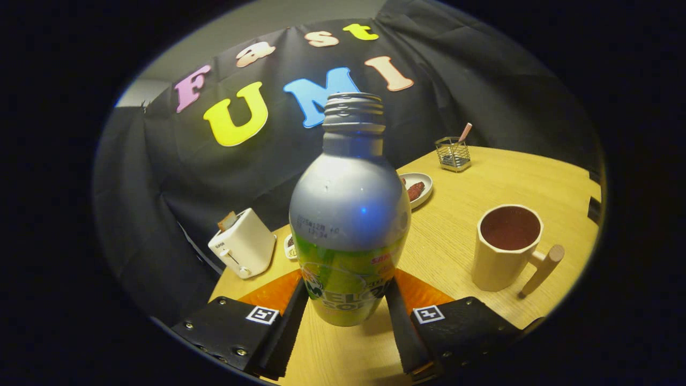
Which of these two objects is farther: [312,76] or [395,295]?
[312,76]

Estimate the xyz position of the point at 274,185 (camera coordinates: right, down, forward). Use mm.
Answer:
(-301, -67, 676)

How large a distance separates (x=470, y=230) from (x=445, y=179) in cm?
24.7

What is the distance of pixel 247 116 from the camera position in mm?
580

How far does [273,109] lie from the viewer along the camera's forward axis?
608 mm

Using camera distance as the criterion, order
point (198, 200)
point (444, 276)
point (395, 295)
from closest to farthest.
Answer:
1. point (395, 295)
2. point (444, 276)
3. point (198, 200)

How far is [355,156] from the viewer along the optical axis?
7.7 centimetres

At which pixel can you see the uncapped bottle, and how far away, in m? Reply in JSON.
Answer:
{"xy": [348, 215], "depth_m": 0.070}

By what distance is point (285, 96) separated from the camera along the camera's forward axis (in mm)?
610

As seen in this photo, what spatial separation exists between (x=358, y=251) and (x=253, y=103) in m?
0.826

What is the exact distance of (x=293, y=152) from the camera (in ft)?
2.217

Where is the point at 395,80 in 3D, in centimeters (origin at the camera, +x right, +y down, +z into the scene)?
(25.1, -73.2, 70.0)

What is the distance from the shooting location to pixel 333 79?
644 mm

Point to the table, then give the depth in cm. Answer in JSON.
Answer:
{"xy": [455, 225], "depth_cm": 30.0}

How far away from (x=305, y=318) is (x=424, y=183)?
48.0cm

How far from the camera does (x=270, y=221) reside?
0.697m

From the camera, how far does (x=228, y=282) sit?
0.405 meters

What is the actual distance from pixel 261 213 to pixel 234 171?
0.237m

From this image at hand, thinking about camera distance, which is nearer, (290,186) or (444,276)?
(444,276)
